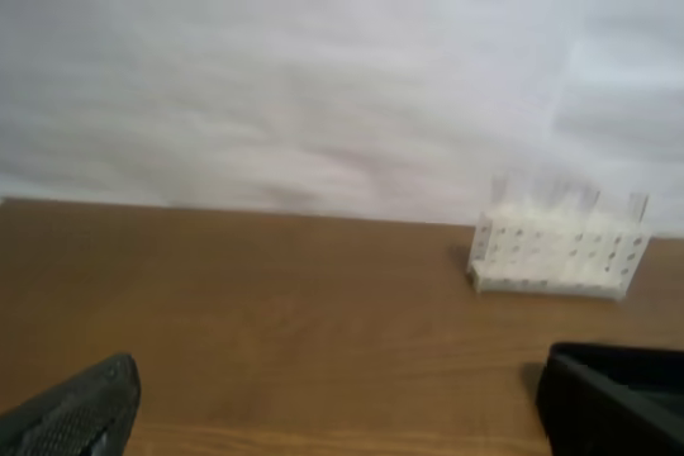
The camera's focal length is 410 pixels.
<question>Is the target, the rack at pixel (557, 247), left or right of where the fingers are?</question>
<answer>Right</answer>
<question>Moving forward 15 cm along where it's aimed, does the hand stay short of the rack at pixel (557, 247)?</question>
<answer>Yes</answer>
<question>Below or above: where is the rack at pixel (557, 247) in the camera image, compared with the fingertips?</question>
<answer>Above</answer>
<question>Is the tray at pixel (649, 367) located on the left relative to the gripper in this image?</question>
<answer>No</answer>
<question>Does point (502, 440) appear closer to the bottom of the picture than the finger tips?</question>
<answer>Yes</answer>
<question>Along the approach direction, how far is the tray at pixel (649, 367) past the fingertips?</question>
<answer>Roughly 7.6 in</answer>
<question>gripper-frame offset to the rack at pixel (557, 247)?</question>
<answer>Right by 9.0 in; down by 5.4 in; forward by 12.6 in</answer>
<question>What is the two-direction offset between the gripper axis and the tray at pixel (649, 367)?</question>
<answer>Right by 10.2 in; down by 7.2 in</answer>
